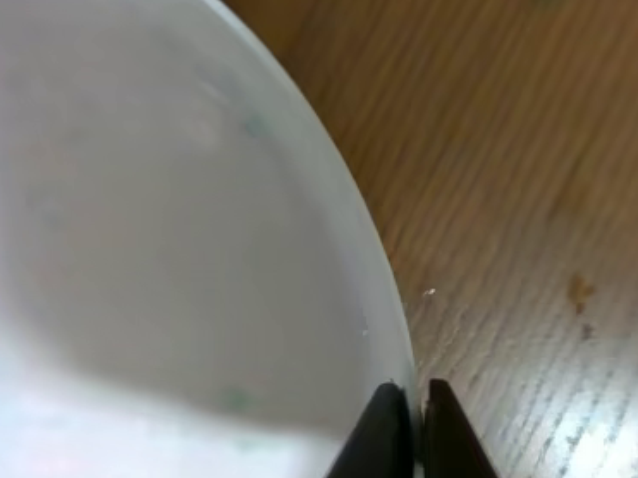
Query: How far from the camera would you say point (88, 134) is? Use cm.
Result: 12.1 cm from the camera.
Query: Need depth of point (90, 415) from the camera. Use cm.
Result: Point (90, 415) sits about 13.2 cm away.
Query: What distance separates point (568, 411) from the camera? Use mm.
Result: That's 153 mm.
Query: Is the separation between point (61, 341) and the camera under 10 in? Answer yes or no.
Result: Yes
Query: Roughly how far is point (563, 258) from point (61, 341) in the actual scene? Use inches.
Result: roughly 4.9 in
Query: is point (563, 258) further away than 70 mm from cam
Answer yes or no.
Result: Yes
